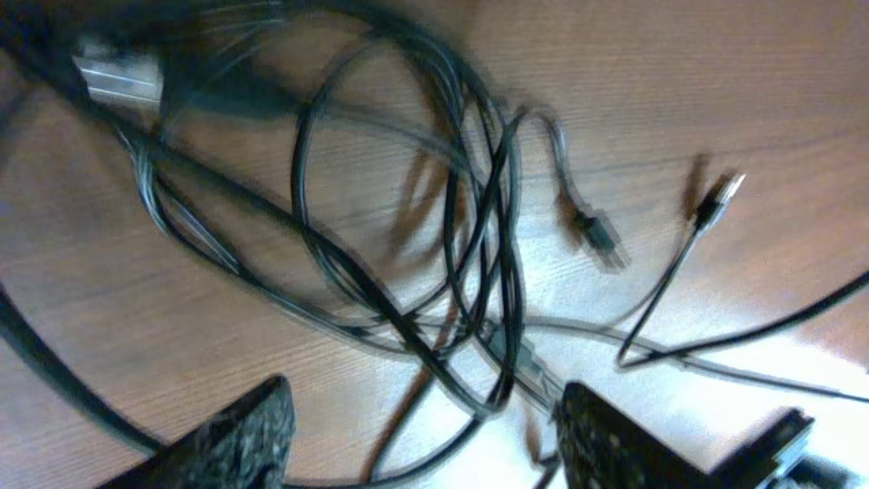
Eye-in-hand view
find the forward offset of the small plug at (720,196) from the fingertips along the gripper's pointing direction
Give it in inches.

Roughly 6.7in ahead of the tips.

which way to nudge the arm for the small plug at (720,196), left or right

For the small plug at (720,196), it's right.

